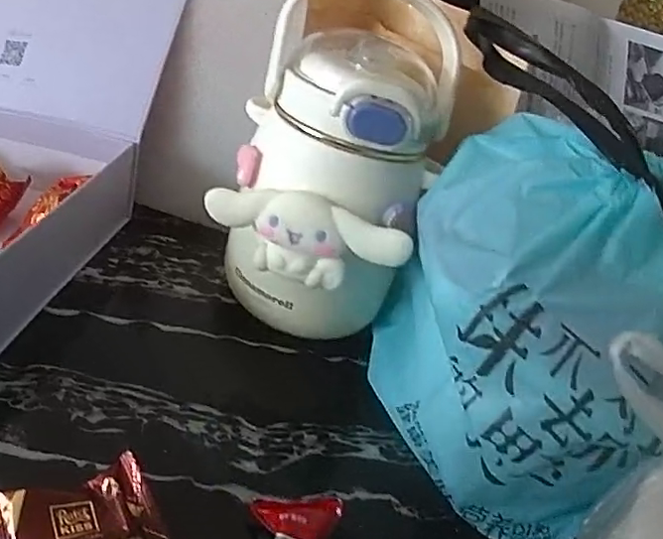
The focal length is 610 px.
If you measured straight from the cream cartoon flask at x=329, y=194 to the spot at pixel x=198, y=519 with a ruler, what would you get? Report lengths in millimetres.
158 millimetres
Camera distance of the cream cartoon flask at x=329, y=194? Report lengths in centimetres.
28.8 centimetres
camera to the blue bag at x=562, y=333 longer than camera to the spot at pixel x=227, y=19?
no
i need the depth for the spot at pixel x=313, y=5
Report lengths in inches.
12.9 inches
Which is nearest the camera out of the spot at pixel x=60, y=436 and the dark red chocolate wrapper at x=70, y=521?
the dark red chocolate wrapper at x=70, y=521
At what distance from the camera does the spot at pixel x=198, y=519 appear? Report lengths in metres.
0.231 metres
